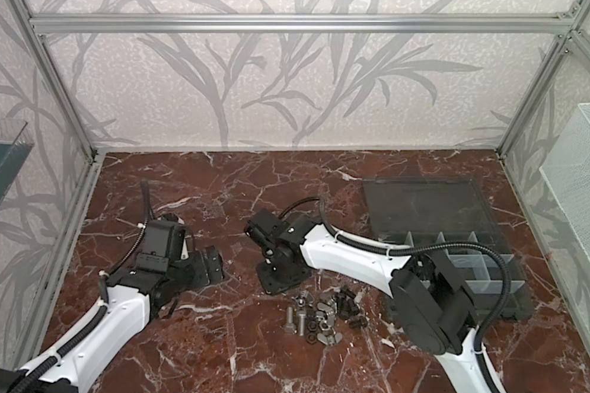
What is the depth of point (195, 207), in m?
1.11
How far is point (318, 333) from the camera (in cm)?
89.4
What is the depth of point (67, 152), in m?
1.19
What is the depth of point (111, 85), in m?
1.11
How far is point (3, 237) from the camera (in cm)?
90.9
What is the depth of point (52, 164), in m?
1.11
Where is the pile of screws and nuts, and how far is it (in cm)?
(321, 318), 91.2 cm
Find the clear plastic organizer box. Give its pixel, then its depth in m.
(416, 213), 1.104 m
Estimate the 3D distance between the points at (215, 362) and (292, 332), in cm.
16.5
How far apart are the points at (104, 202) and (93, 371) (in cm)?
69.6
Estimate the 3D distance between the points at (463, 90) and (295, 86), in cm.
44.1
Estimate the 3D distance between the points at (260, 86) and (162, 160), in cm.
34.6
